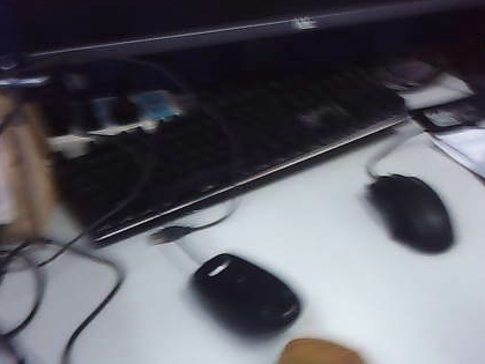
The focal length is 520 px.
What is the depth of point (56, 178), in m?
0.544
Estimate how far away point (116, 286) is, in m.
0.475
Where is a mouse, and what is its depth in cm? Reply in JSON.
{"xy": [413, 210], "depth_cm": 51.1}
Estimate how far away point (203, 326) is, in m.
0.444
